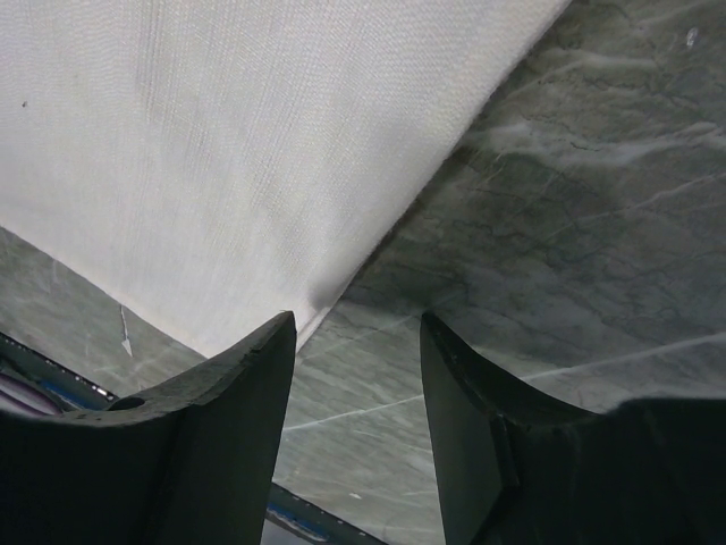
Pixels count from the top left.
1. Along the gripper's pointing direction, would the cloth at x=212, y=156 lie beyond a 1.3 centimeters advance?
yes
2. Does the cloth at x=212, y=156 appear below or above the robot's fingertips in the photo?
above
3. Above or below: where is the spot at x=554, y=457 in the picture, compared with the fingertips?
below
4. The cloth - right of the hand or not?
no
